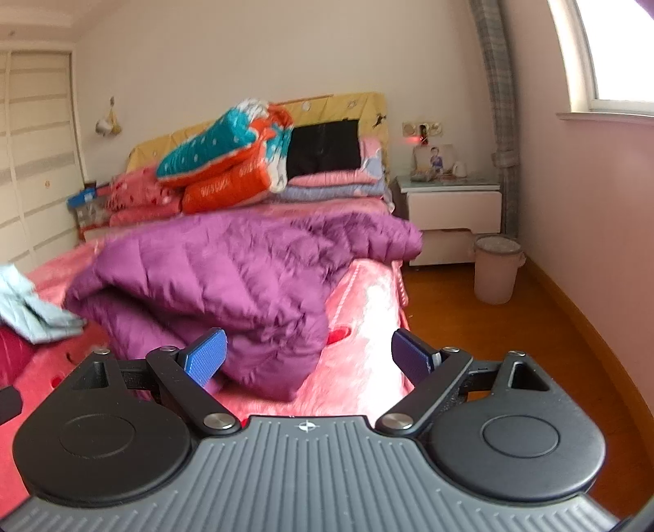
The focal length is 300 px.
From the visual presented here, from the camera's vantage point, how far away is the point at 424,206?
1549 millimetres

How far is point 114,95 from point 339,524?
290.9 cm

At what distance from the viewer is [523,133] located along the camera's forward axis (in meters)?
1.345

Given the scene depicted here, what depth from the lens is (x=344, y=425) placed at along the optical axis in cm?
5.9

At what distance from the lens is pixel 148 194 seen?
1560 millimetres

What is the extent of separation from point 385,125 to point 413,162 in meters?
0.312

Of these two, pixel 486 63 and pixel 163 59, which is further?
pixel 163 59

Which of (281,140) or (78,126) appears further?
(78,126)

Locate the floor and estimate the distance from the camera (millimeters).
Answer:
(469, 327), 1209 millimeters

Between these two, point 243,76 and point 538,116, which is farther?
point 243,76

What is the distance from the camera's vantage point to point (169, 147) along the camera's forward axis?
1.906m

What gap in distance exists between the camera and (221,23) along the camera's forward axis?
5.112 feet

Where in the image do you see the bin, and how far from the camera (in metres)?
[496, 271], 1.291 metres

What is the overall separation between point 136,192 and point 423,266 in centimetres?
181.8

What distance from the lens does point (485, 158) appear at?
5.545ft

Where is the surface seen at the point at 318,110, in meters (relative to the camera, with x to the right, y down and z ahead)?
(0.008, -0.963, 1.684)

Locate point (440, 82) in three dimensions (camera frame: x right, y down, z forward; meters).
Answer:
(0.785, -1.179, 1.553)

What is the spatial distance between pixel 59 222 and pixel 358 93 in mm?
2518

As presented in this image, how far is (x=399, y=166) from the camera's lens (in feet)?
5.954
